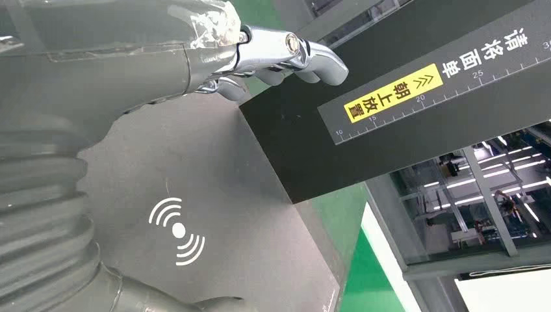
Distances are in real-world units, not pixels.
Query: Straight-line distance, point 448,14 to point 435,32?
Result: about 1.6cm
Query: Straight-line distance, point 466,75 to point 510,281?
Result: about 294.5cm
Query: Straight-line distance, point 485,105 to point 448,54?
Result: about 5.7cm
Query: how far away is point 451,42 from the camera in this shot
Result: about 24.2cm
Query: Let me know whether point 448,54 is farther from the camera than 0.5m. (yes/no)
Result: no
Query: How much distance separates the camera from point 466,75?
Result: about 24.7cm
